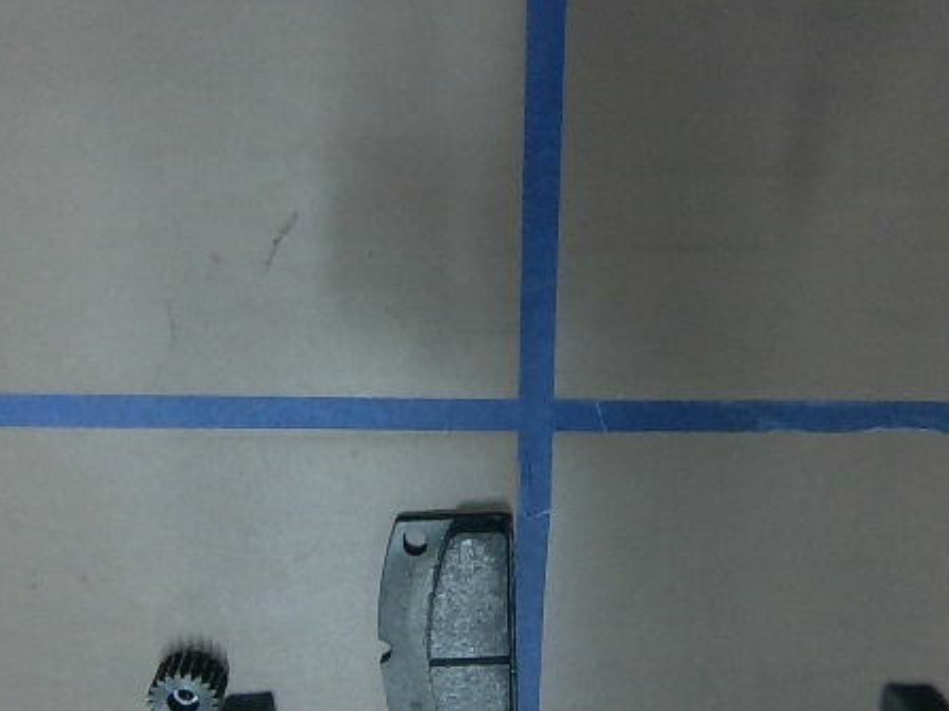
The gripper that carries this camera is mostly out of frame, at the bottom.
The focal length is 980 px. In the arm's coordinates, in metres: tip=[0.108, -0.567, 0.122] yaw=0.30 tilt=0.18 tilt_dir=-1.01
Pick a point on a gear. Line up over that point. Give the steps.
Gear: at (185, 692)
Spot straight below the gripper: (519, 429)
Offset right in the image ≈ -0.105 m
Offset up in the image ≈ -0.082 m
Image right, in the arm's axes = (cos(yaw), sin(yaw)) = (cos(0.30), sin(0.30)) = (0.955, 0.296)
Image up, in the arm's axes = (-sin(yaw), cos(yaw)) = (-0.296, 0.955)
Move = offset right × image right + offset up × image up = -0.105 × (0.955, 0.296) + (-0.082) × (-0.296, 0.955) = (-0.076, -0.109) m
Goal = tip + move = (0.108, -0.567) + (-0.076, -0.109) = (0.032, -0.676) m
Distance to move = √((-0.076)² + (-0.109)²) = 0.133 m
Lined up before moving (within 0.02 m)? 0.133 ≥ 0.02, so no
